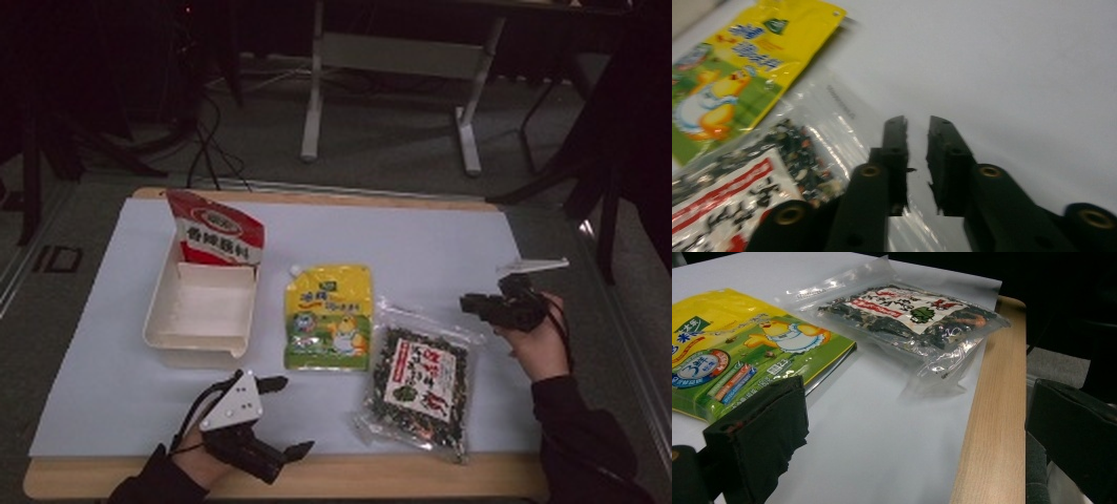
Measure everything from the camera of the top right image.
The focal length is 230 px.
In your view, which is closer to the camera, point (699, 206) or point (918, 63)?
point (699, 206)

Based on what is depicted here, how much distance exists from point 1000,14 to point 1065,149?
14.4 cm

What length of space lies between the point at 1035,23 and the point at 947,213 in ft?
0.708

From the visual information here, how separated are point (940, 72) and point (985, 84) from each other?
0.129 feet

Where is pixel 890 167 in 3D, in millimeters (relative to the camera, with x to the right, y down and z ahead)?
(-1, 14, 77)

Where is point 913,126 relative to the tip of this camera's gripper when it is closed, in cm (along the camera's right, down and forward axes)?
(0.7, -0.6, 7.0)

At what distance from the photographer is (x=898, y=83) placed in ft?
0.671

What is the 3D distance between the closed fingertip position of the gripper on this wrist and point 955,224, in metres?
0.073

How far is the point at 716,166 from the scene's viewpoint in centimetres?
16.9

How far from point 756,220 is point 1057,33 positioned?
0.280 m

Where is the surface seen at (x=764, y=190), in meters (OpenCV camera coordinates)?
(-0.088, 0.044, 0.153)

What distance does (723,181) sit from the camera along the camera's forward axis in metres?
0.160

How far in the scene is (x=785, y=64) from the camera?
0.712ft

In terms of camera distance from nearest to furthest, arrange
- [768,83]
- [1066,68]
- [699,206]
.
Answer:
1. [699,206]
2. [1066,68]
3. [768,83]

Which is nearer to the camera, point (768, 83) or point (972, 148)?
point (972, 148)

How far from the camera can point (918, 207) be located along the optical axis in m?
0.154

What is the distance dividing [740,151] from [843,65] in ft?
0.383

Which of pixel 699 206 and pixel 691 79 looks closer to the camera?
pixel 699 206

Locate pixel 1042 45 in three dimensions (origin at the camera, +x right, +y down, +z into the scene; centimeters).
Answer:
(13.1, -7.0, 19.9)

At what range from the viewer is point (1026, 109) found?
175 mm

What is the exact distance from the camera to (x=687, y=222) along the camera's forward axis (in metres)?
0.144

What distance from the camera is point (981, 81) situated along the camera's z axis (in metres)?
0.192

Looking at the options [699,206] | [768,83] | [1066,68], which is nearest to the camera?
[699,206]

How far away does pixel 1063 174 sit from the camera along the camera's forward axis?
0.150 meters

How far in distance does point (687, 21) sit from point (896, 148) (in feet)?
1.193

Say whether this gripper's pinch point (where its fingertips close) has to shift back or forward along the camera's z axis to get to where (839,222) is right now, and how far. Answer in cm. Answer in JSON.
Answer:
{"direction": "back", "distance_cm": 6.0}

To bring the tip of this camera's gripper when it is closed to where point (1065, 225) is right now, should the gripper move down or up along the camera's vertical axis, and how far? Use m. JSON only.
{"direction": "down", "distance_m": 0.019}
